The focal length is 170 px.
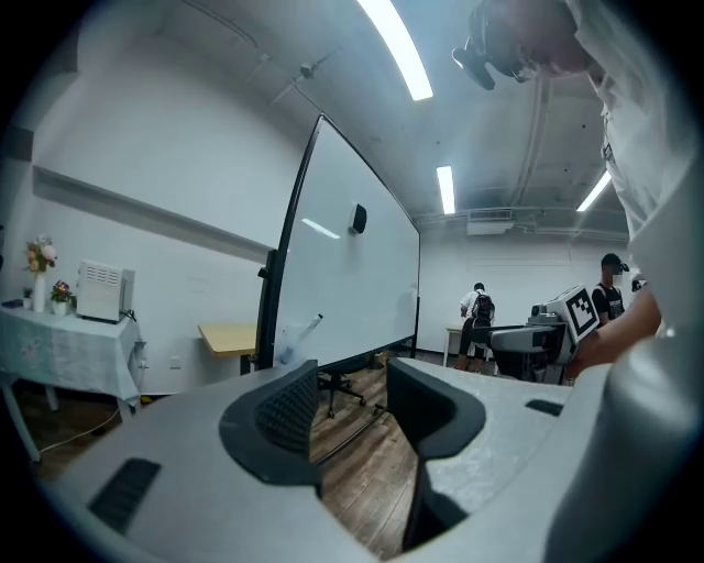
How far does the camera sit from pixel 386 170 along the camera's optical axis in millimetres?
2618

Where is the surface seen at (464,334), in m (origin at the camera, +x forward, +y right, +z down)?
(2.379, 1.822, 0.883)

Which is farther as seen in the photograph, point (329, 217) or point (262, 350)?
point (329, 217)

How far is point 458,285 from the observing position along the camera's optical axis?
142.69 inches

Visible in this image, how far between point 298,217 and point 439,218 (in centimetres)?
397.8

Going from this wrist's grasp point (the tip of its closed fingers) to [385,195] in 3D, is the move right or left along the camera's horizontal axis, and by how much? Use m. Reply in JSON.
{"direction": "right", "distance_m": 0.174}

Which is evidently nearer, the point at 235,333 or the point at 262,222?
the point at 235,333

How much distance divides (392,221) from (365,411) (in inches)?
67.79

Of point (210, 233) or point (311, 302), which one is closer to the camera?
point (311, 302)

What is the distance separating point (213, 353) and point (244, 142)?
183.4 centimetres

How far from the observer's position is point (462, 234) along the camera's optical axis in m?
3.74

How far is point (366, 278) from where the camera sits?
2.364ft

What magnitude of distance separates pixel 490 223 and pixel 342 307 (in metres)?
3.90

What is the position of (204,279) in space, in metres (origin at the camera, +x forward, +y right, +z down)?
(1.108, -1.243, -0.013)

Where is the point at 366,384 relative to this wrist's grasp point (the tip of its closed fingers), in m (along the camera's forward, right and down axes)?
(1.903, 0.164, 1.325)

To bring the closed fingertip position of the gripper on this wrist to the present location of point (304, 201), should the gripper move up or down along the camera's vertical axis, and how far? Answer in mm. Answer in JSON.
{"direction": "up", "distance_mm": 286}

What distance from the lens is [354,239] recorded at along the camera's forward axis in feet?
2.13

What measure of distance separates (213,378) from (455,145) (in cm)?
413.0

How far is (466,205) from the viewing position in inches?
124.79

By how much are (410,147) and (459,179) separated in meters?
1.18

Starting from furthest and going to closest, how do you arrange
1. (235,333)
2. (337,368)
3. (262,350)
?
(337,368)
(235,333)
(262,350)

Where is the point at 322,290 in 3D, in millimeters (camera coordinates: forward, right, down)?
(514, -97, 30)

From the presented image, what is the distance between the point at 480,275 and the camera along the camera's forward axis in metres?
3.40

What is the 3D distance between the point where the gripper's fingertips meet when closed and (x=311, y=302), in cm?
39.2

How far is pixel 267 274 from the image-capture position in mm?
371

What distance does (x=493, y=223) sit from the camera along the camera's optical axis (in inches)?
109.25

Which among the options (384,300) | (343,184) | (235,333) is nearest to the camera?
(343,184)
